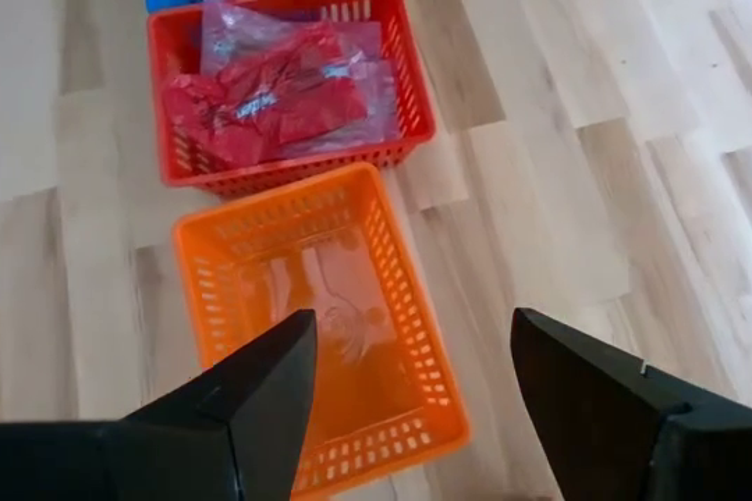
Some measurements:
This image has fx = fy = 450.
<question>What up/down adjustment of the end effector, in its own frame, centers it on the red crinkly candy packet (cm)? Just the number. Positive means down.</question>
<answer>-4.8</answer>
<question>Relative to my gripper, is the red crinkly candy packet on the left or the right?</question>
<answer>left</answer>
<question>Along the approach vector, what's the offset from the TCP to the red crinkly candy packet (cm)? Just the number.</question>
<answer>18.3</answer>
